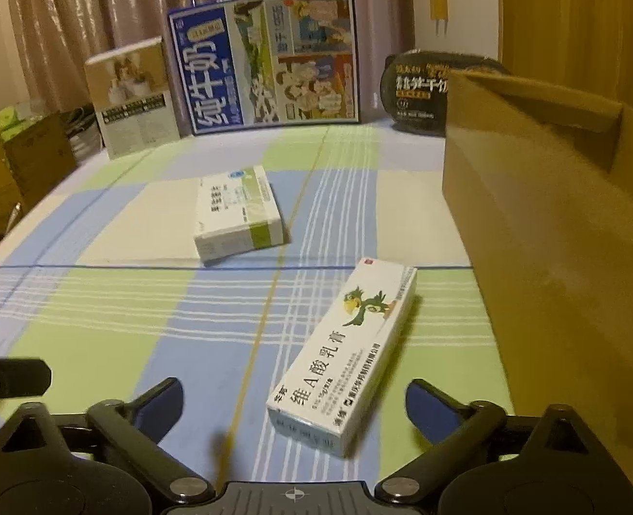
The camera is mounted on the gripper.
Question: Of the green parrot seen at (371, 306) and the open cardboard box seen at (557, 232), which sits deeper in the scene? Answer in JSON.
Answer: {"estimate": "green parrot"}

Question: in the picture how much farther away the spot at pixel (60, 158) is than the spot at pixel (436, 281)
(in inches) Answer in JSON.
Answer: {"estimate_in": 32.1}

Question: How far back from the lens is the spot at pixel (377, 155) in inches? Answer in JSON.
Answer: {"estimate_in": 17.4}

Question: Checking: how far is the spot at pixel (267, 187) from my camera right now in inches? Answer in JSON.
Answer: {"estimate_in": 13.1}

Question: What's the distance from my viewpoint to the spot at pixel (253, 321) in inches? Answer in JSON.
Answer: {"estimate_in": 9.3}

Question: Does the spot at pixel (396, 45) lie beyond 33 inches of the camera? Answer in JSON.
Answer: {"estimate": true}

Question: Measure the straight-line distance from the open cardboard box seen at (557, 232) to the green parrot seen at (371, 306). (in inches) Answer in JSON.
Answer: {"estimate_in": 4.3}

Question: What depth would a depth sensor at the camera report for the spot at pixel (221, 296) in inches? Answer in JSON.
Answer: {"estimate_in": 10.1}

